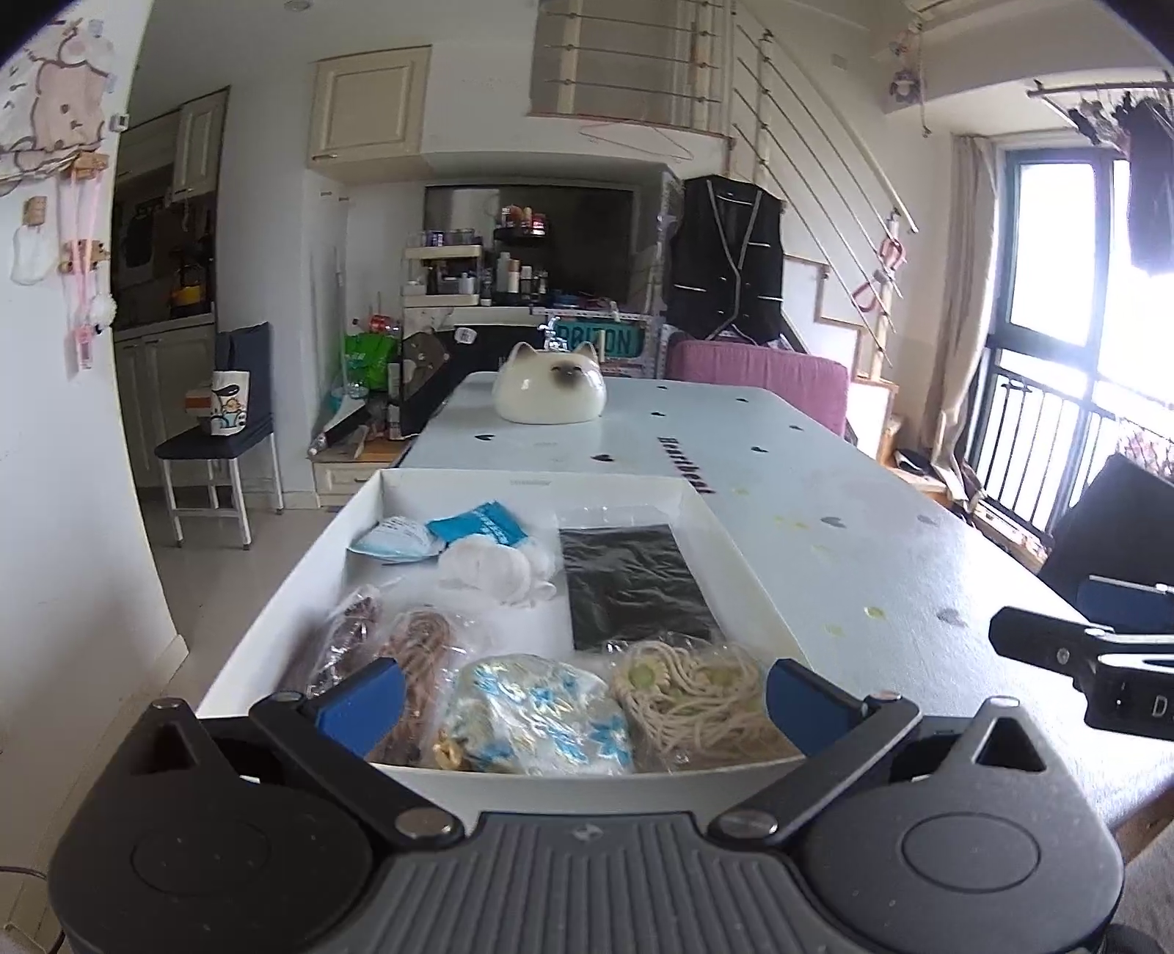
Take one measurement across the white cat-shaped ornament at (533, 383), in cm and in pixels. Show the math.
True span: about 16.7 cm
Endpoints: (494, 383), (604, 383)
Span in pixels = 604 - 494 = 110 px
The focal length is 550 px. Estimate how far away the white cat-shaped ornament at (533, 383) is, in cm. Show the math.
Depth = focal length * true span / span in pixels = 550 * 16.7 / 110 = 83.5 cm
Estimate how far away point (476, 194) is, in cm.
209.1
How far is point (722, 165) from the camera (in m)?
1.70
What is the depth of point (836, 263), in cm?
192.0
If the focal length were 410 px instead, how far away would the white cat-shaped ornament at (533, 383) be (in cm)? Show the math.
Depth = focal length * true span / span in pixels = 410 * 16.7 / 110 = 62.2 cm
